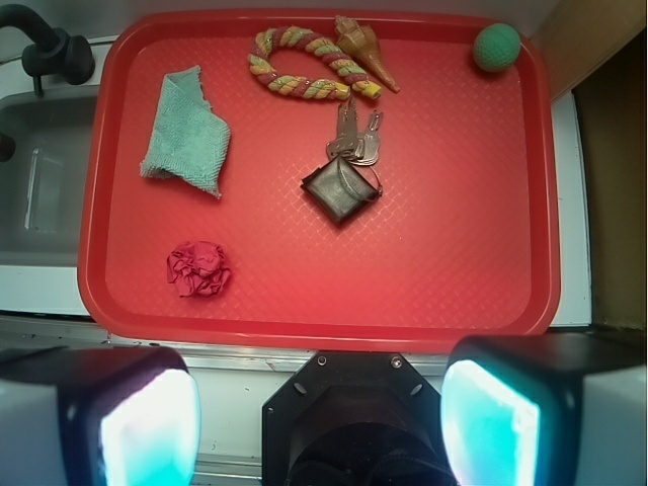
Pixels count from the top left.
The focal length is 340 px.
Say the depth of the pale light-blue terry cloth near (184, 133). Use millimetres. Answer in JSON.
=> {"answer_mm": 299}
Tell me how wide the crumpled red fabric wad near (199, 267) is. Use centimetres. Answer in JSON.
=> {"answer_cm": 4.8}
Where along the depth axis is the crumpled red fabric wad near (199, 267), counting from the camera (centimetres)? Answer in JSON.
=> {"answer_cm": 25.8}
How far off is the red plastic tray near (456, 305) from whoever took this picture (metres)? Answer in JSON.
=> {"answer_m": 0.286}
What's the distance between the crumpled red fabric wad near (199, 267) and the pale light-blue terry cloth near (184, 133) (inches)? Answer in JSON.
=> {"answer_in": 5.1}
